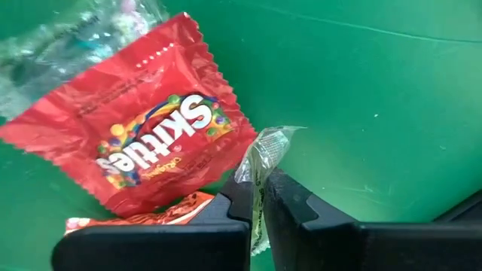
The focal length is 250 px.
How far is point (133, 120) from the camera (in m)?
0.10
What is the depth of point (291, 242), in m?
0.07
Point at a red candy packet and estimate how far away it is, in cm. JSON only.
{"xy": [141, 127], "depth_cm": 10.0}
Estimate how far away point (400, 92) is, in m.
0.12
